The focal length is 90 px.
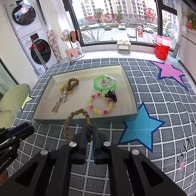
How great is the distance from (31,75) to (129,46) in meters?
1.737

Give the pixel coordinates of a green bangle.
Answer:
[105,83]

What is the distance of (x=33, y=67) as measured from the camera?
116.8 cm

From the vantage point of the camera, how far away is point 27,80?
851mm

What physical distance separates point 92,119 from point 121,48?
1.822m

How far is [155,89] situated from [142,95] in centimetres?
6.1

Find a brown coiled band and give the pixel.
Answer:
(73, 83)

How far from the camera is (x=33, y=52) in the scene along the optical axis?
108.1 centimetres

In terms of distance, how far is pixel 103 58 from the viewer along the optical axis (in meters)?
0.430

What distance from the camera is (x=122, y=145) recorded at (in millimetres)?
182

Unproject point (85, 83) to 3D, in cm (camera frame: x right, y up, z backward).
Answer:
(-4.4, 5.2, -32.4)

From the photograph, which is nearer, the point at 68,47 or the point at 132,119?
the point at 132,119

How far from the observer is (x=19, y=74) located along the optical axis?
28.53 inches

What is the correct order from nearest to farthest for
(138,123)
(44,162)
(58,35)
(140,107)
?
1. (44,162)
2. (138,123)
3. (140,107)
4. (58,35)

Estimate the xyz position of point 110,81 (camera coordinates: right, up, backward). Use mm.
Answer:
(43, 54, -302)

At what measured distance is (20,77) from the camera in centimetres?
73.3

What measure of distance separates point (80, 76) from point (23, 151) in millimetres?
344

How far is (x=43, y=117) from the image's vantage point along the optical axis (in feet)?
0.831

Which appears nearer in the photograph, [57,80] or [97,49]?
[57,80]

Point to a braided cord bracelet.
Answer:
(76, 120)
